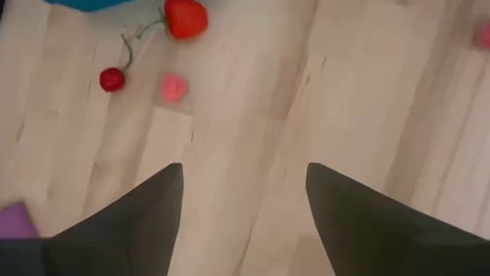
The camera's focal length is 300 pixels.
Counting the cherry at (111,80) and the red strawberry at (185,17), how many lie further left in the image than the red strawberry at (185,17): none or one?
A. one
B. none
A

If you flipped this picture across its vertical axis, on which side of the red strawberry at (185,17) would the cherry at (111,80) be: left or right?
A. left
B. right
B

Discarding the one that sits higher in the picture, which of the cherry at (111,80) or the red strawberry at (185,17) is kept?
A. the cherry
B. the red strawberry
A

